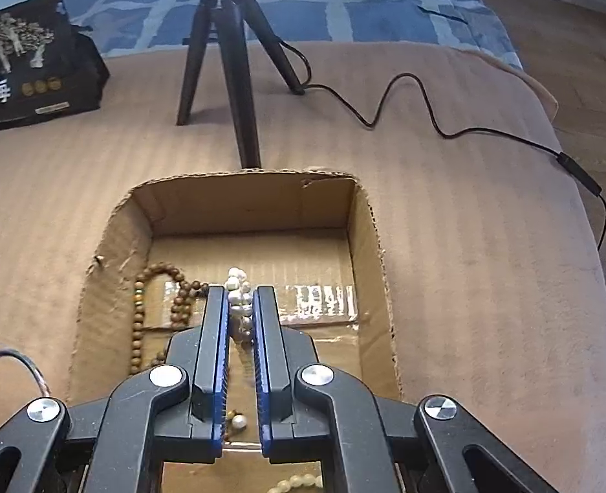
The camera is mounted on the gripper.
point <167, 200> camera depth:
0.275 m
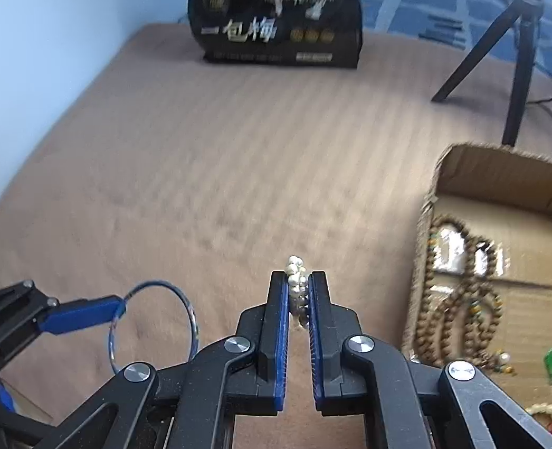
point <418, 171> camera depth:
0.291 m
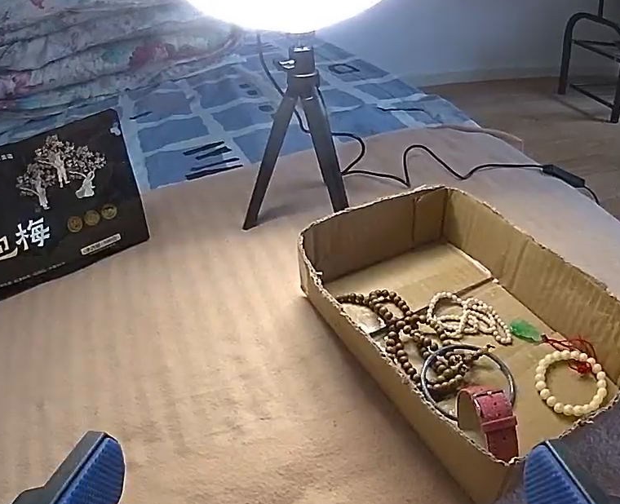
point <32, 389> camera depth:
0.376 m
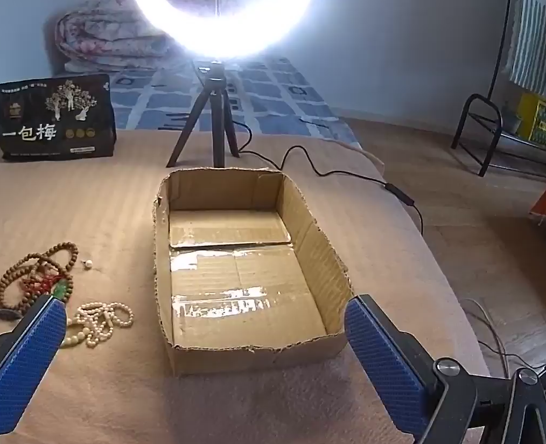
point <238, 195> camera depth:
0.462 m
